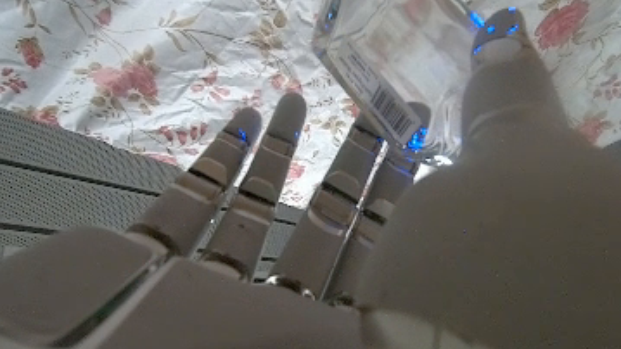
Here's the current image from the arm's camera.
(1) What's the depth to point (121, 171)?
Solution: It's 143.6 cm away.
(2) Tell me the distance from the camera to point (18, 99).
Solution: Maybe 61.1 cm.
(3) Please tell me the depth of point (101, 52) as seen from the camera.
Solution: Looks like 55.9 cm.
(4) Identify the one closer to the camera: point (135, 52) or point (161, 139).
Solution: Point (135, 52), by the look of it.
(5) what is distance of point (38, 161) to the camera
Solution: About 130.6 cm from the camera.
(6) Work out how far point (241, 83) is from the camera's viewpoint.
Solution: Estimated at 61.2 cm.
